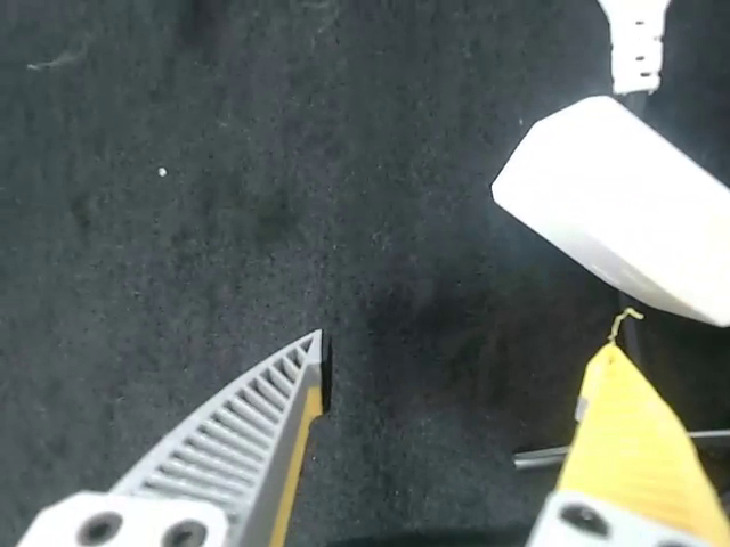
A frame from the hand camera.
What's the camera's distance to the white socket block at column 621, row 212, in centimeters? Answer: 9.9
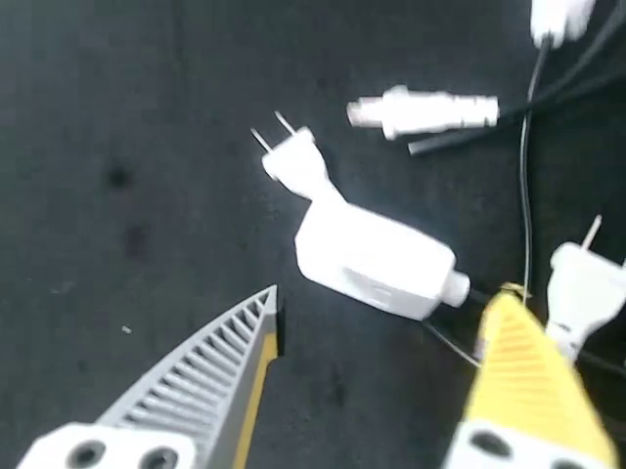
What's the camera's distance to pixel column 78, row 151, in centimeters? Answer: 24.2
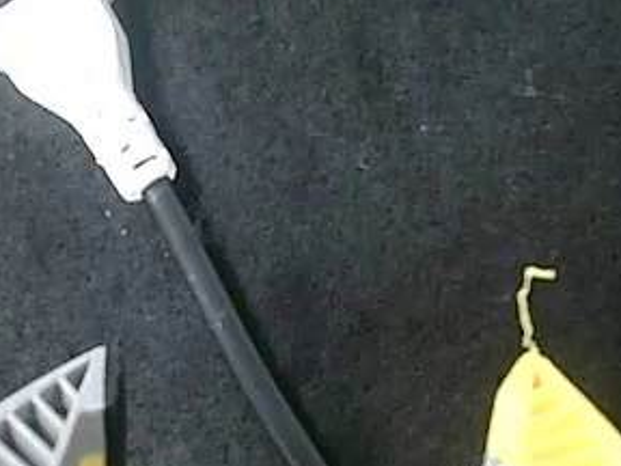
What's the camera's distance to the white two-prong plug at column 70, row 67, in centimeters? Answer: 15.6
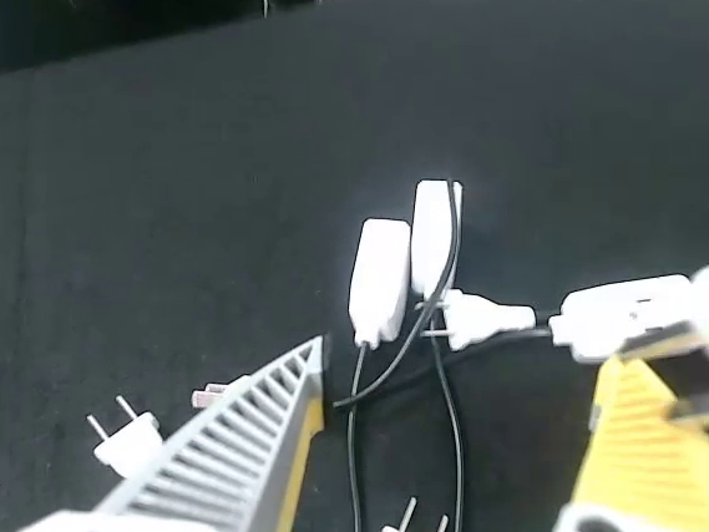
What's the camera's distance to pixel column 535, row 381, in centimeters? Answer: 25.0
